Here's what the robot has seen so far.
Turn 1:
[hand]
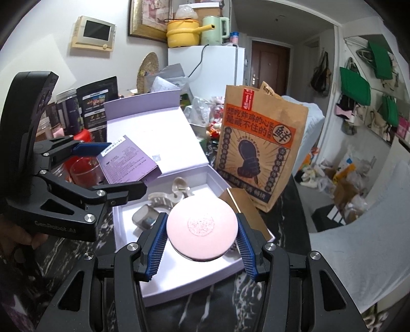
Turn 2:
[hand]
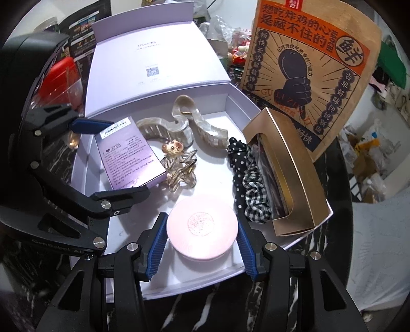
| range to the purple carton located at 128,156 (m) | 0.138 |
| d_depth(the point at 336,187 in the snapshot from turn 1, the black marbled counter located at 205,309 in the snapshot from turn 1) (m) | 1.157 |
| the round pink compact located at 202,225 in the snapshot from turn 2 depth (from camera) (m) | 0.102 |
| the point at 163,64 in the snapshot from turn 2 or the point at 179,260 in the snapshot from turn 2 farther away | point at 163,64 in the snapshot from turn 2 |
